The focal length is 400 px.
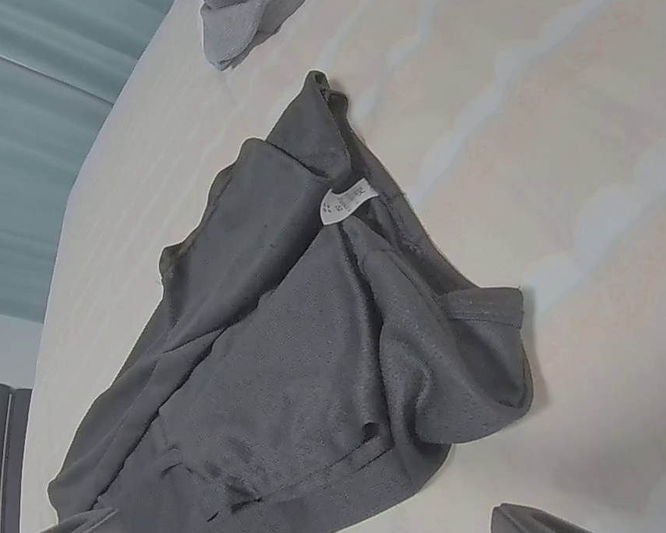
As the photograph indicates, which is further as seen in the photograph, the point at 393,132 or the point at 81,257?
the point at 81,257

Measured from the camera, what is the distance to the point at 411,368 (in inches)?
5.26

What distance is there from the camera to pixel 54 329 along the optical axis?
31.59 inches

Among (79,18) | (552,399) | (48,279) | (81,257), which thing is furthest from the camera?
(48,279)

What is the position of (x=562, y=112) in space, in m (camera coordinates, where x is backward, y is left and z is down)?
(-0.144, -0.089, -0.061)

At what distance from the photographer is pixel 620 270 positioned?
4.50 inches

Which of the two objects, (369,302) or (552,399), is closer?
(552,399)

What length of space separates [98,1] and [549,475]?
176.6cm

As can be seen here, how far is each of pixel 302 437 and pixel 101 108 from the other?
70.31 inches

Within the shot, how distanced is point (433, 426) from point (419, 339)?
0.029 meters

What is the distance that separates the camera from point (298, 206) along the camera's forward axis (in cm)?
22.4

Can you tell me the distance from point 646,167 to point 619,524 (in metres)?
0.111

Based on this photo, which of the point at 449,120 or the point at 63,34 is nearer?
the point at 449,120

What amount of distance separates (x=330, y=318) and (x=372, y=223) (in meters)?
0.049

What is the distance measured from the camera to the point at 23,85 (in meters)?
1.296

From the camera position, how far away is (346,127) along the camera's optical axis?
0.761 feet

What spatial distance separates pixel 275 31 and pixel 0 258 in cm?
232.5

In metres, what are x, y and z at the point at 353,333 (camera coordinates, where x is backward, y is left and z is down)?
(-0.171, -0.009, 0.029)

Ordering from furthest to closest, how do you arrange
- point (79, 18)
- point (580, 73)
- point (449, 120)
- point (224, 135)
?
point (79, 18) > point (224, 135) > point (449, 120) > point (580, 73)

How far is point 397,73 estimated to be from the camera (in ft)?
0.716

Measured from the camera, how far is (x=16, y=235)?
1.770 m

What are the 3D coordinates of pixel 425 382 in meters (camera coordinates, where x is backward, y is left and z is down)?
(-0.131, -0.031, 0.038)

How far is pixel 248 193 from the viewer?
27.6cm
